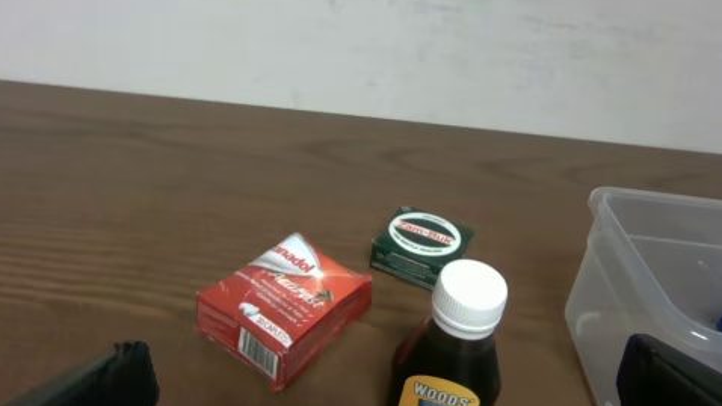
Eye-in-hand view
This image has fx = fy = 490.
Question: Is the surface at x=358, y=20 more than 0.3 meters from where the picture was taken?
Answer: yes

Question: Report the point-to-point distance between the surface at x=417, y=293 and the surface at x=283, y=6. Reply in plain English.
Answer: Around 0.36 meters, point to point.

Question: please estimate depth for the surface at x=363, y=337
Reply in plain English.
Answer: Depth: 0.32 meters.

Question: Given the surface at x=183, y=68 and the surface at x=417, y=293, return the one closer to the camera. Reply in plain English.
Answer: That would be the surface at x=417, y=293.

